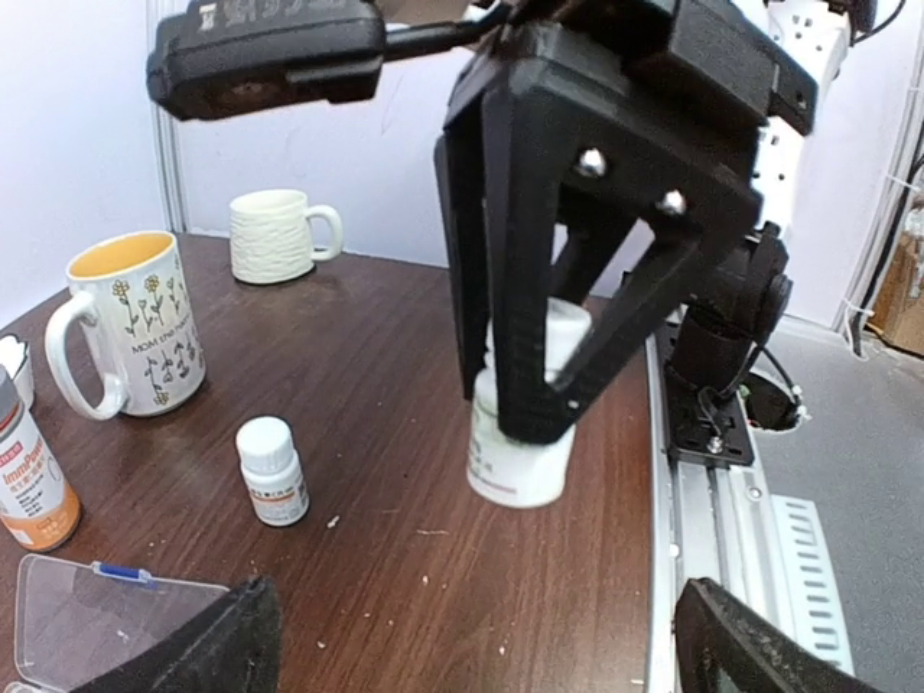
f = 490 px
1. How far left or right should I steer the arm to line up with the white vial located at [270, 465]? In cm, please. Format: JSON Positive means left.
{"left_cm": 10.7}
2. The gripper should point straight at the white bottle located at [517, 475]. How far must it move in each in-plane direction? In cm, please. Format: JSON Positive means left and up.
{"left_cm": -0.9, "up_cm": 1.0}
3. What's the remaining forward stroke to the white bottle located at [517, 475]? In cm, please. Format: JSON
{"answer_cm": 3.5}
